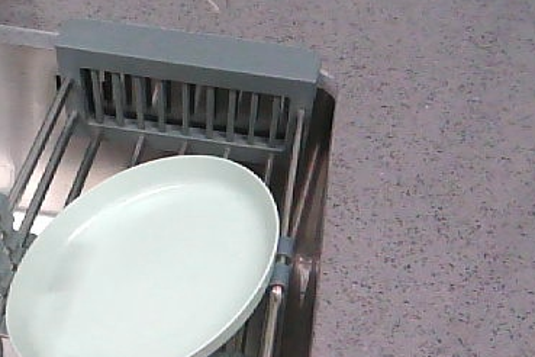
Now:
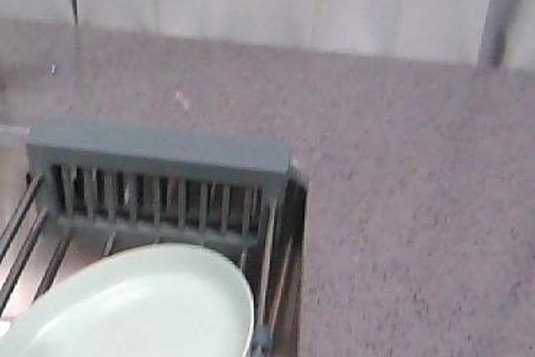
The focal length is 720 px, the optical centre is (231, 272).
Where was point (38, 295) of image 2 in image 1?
[71, 196]
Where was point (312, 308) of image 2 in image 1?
[335, 221]
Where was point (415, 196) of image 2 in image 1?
[443, 110]
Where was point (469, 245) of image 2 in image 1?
[493, 162]
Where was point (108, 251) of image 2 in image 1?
[137, 154]
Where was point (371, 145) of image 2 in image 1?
[403, 55]
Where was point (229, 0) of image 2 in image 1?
out of view
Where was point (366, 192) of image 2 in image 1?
[394, 104]
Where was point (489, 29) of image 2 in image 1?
out of view
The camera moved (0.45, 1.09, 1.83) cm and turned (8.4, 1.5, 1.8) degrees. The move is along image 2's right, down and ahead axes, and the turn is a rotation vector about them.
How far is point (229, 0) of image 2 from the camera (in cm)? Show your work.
Match in image 1: out of view, so can't triangulate
Depth by eye: about 63.3 cm
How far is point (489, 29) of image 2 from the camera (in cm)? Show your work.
Match in image 1: out of view, so can't triangulate
Depth by eye: about 61.9 cm
